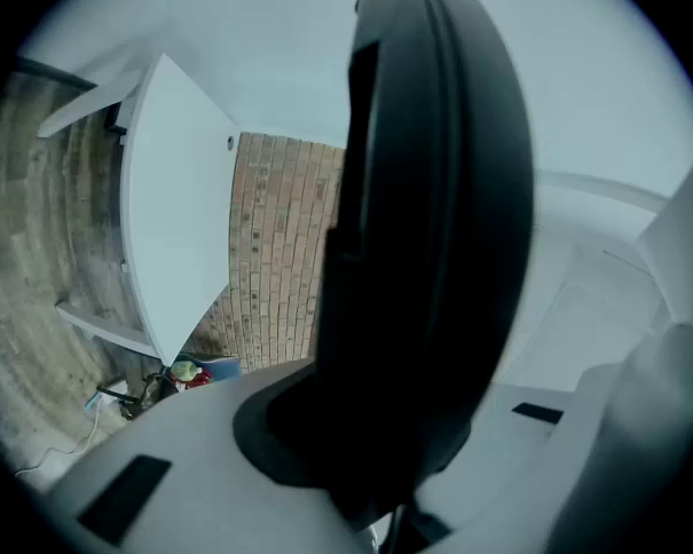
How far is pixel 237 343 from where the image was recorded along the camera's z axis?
1174mm

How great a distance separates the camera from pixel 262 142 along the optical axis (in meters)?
0.673

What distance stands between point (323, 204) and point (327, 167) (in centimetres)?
19.0

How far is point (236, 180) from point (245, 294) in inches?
26.14

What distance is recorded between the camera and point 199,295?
53.9 cm

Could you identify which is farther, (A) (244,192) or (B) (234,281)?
(B) (234,281)

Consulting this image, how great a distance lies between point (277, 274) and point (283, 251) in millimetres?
149

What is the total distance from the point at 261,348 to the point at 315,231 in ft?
3.275

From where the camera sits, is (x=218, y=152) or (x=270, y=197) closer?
(x=218, y=152)

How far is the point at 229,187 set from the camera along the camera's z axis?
586 mm

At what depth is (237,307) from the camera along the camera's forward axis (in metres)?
1.037

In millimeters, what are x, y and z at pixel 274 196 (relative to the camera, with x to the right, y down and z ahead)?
(-368, -410, 808)

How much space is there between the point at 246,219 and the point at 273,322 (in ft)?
2.313

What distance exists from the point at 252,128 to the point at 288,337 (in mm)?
1280

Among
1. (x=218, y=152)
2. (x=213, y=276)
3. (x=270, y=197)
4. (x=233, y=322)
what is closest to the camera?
(x=218, y=152)

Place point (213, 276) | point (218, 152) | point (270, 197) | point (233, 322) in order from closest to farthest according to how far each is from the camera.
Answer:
1. point (218, 152)
2. point (213, 276)
3. point (270, 197)
4. point (233, 322)

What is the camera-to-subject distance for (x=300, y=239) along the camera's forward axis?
94.8cm

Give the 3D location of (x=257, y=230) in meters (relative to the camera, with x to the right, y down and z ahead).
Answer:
(-0.479, -0.248, 0.865)

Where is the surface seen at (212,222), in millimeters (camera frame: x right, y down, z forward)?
(-497, -201, 544)

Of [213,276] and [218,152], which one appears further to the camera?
[213,276]

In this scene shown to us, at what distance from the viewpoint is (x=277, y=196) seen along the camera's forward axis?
2.667 ft

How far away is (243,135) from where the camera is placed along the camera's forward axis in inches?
24.92

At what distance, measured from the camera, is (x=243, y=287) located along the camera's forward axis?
0.989 metres
